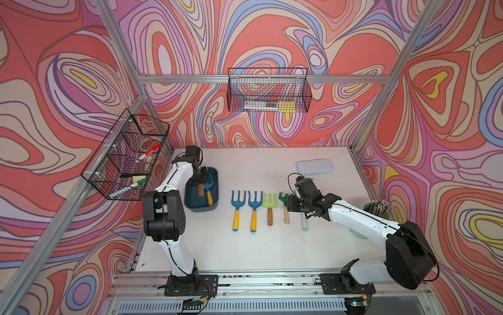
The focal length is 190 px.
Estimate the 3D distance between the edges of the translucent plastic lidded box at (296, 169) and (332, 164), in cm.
22.0
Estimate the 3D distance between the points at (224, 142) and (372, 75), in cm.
87.1
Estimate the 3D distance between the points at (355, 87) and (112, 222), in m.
1.266
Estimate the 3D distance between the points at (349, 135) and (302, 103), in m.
0.486
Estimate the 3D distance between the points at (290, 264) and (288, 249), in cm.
6.0
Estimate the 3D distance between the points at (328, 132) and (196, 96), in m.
0.801
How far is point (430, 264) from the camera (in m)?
0.442
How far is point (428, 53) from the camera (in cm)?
73.5
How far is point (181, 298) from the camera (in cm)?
72.0
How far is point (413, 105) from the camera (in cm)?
80.0
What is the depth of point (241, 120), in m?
1.115
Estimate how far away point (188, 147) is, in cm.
78.5
